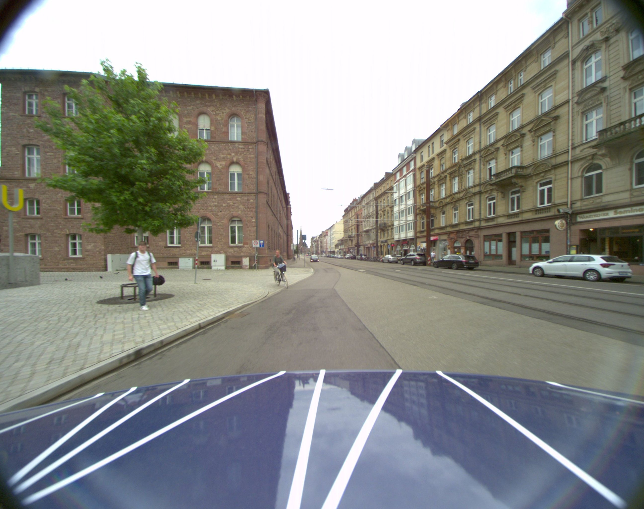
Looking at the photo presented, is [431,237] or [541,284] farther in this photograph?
[431,237]

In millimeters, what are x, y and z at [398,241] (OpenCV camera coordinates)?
(15153, -3035, 45660)

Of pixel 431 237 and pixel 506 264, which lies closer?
pixel 506 264

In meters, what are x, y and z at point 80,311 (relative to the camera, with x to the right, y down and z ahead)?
(-6.92, 1.54, 6.44)

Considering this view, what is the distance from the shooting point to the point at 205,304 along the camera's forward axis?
7515mm

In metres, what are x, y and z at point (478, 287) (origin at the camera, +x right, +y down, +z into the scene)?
(6.92, 1.36, 10.05)

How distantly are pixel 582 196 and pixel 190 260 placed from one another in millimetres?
31000

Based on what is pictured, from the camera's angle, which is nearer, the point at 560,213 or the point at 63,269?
the point at 560,213

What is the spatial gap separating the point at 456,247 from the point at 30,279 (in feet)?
118

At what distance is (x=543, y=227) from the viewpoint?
18.5 m

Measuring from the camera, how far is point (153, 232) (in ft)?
23.5

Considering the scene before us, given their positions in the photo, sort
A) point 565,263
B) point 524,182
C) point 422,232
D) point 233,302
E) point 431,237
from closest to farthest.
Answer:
point 233,302
point 565,263
point 524,182
point 431,237
point 422,232

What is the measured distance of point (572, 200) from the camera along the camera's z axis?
54.3ft

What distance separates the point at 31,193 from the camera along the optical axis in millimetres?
17100

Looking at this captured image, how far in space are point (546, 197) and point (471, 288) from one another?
1575 centimetres

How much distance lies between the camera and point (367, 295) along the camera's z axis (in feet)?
27.9

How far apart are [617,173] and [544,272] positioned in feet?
25.7

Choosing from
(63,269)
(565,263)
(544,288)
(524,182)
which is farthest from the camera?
(524,182)

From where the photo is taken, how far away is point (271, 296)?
925 centimetres

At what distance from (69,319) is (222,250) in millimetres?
15918

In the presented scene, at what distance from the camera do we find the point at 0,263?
943cm

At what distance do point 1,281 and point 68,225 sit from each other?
10.5m

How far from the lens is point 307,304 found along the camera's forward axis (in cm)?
754
